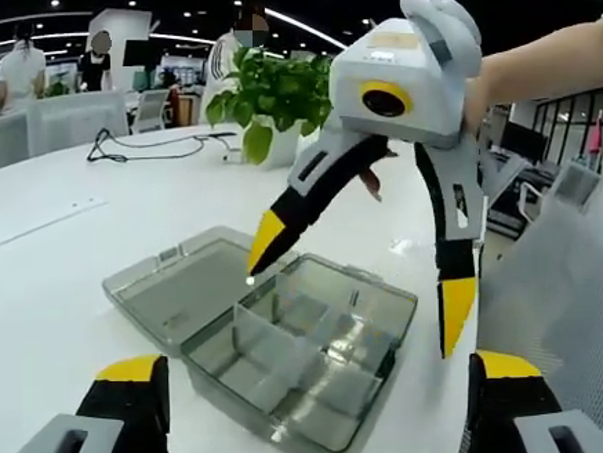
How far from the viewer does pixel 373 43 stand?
11.9 centimetres

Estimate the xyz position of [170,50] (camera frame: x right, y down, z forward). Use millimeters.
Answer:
(-2501, -3291, 4338)

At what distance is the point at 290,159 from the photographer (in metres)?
0.737

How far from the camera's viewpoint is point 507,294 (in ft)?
0.935

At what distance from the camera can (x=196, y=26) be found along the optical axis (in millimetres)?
4268

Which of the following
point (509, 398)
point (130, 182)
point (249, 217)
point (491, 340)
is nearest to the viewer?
point (509, 398)

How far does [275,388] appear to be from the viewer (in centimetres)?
18.8

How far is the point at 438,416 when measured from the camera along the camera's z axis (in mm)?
170

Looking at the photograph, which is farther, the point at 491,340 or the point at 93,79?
the point at 93,79

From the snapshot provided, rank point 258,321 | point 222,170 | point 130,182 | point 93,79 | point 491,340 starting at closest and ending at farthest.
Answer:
point 258,321 < point 491,340 < point 130,182 < point 222,170 < point 93,79

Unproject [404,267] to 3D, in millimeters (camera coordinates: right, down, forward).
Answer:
(137, 54, 367)

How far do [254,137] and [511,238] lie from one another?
9.420ft

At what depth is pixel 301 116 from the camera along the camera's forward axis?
65.0 centimetres

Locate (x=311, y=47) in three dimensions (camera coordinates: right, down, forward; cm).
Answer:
(14.8, -348.2, 491.0)

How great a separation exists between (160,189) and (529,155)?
142.37 inches

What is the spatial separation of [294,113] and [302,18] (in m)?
5.099

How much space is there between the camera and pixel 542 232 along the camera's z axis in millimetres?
274

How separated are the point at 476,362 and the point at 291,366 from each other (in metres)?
0.149

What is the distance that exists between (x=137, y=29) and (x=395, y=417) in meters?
5.951

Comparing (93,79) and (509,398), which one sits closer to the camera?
(509,398)

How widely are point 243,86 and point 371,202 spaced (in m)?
0.412

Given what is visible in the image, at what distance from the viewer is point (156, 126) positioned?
8.456 ft
